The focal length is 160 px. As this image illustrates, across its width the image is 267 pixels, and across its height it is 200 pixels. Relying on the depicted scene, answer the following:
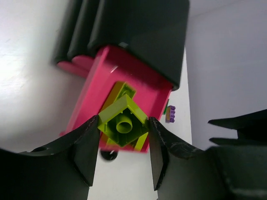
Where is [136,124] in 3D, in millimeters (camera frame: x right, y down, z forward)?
(6, 20, 145)

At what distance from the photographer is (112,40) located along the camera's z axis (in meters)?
0.201

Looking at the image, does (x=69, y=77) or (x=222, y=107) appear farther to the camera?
(x=222, y=107)

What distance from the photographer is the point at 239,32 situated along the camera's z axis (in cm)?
65.0

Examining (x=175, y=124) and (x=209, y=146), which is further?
(x=209, y=146)

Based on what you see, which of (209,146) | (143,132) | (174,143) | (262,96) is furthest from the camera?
(209,146)

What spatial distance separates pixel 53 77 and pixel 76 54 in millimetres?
101

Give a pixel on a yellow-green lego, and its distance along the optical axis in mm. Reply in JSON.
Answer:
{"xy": [125, 112], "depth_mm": 141}

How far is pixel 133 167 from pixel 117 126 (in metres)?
0.392

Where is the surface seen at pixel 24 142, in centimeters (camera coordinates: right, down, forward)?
(-18.3, 7.1, 28.1)

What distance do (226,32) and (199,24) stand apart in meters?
0.123

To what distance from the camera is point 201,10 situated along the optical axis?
2.302 ft

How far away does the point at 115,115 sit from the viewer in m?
0.142

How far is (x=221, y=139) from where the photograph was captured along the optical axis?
29.5cm

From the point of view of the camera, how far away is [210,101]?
2.503 feet

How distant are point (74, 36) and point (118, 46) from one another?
90 millimetres

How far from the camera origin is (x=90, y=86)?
207 mm

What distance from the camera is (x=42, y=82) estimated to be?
30.3 cm
